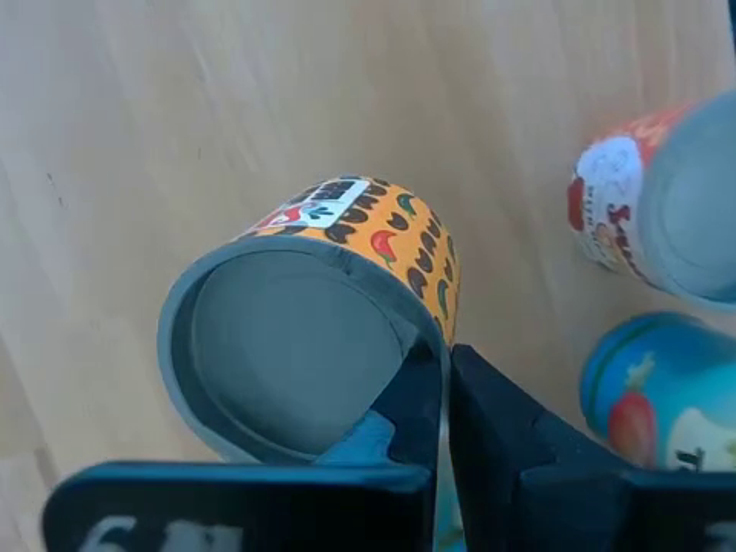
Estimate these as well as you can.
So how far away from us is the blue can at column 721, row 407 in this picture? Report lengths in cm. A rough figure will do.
Its depth is about 14 centimetres.

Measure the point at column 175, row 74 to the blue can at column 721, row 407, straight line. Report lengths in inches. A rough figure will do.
Roughly 13 inches in a straight line.

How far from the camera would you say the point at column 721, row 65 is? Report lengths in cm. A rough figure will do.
I'd estimate 18 centimetres.

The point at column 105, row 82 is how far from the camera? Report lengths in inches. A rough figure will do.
Approximately 13 inches.

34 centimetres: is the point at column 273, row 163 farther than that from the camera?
Nope.

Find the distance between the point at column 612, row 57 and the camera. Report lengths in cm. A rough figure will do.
The camera is 18 centimetres from the point at column 612, row 57.

